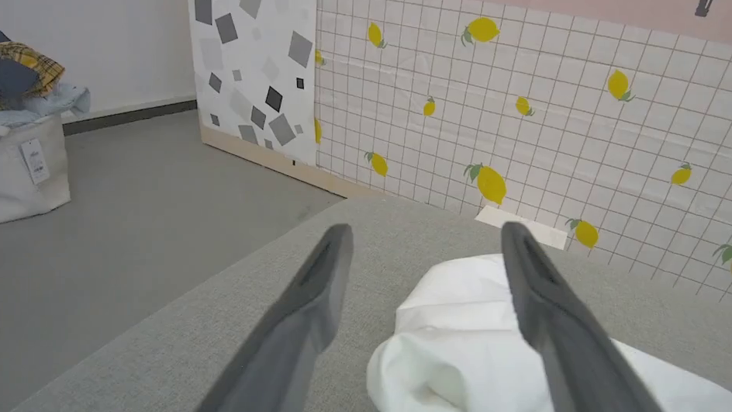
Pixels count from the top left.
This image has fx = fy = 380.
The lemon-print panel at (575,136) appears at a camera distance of 82.4 cm.
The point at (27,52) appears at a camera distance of 103.0 cm.
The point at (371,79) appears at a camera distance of 106.2 cm.
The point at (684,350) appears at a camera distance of 29.7 cm.
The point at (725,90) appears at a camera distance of 64.3 cm.
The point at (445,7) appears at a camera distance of 87.9 cm.
